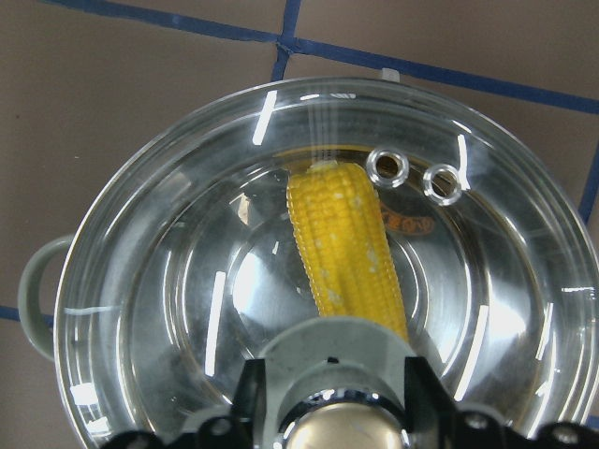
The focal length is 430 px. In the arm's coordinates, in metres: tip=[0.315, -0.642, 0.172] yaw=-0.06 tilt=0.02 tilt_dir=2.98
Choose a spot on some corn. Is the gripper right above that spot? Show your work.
Corn: pixel (331, 198)
Spot straight below the gripper: (334, 384)
Error right in the image ≈ 0.003 m
Error up in the image ≈ 0.065 m
Image right, in the arm's axes = (cos(yaw), sin(yaw)) = (cos(-0.06), sin(-0.06)) = (0.998, -0.060)
Image up, in the arm's axes = (-sin(yaw), cos(yaw)) = (0.060, 0.998)
Move = error right × image right + error up × image up = 0.003 × (0.998, -0.060) + 0.065 × (0.060, 0.998) = (0.007, 0.065) m
Target = tip + move = (0.315, -0.642) + (0.007, 0.065) = (0.322, -0.577) m
Length of the move = √(0.007² + 0.065²) = 0.065 m
Lined up (within 0.02 m)? 0.065 ≥ 0.02, so no
